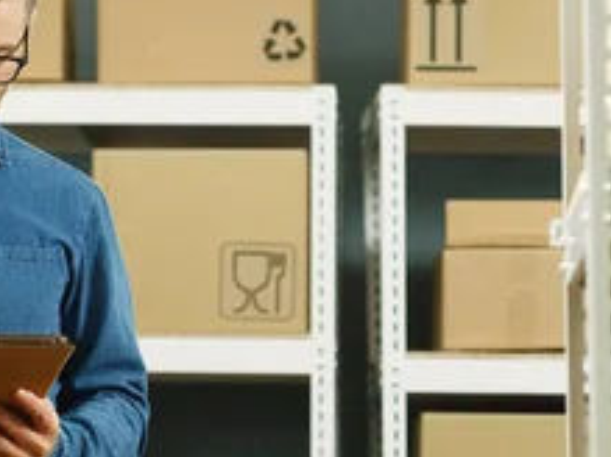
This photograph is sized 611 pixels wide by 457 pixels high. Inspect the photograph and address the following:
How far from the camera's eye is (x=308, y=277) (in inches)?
158

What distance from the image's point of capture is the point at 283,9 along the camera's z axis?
4.04m

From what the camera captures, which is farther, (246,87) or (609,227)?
(246,87)

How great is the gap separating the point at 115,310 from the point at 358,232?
2.15 m

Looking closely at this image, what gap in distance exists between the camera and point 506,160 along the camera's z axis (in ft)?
15.0

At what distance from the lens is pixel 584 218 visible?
1.98 m

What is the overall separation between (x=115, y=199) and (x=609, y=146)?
2.15 m

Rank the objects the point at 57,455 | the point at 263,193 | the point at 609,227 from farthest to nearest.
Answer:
the point at 263,193, the point at 57,455, the point at 609,227

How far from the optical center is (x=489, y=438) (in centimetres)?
398

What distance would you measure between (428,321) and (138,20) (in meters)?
0.91

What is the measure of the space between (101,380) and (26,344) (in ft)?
1.33

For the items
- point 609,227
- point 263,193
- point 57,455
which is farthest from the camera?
point 263,193

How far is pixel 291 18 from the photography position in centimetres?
404

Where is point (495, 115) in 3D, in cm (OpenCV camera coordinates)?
(34, -20, 404)

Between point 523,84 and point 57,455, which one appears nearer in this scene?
point 57,455

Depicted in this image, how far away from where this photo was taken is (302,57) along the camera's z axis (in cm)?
403

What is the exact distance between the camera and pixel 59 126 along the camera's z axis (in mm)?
4127

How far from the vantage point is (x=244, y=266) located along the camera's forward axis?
3.98m

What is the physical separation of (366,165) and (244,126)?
31 cm

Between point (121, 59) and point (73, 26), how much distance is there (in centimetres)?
32

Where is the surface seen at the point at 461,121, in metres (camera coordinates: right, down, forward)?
(0.28, -0.19, 4.04)

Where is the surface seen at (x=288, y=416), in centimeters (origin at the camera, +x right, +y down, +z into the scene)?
(-3, 38, 452)

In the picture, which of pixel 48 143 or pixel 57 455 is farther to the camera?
pixel 48 143
